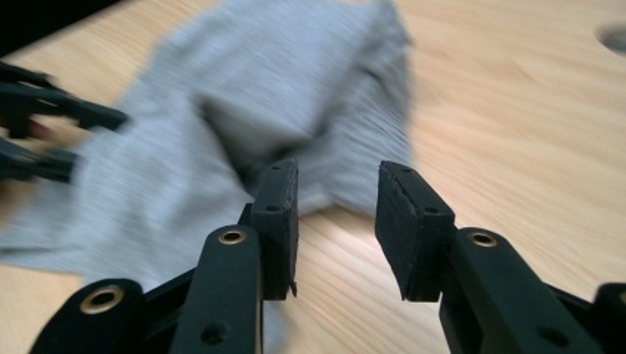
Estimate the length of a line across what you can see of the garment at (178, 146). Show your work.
Physical size ≈ 28.4 cm
Endpoints: (34, 195), (408, 71)
Apparent size = sqrt((408 - 34)^2 + (195 - 71)^2) = 394 px
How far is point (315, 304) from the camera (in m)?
0.17
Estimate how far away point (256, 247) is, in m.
0.07
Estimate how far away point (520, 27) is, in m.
0.29
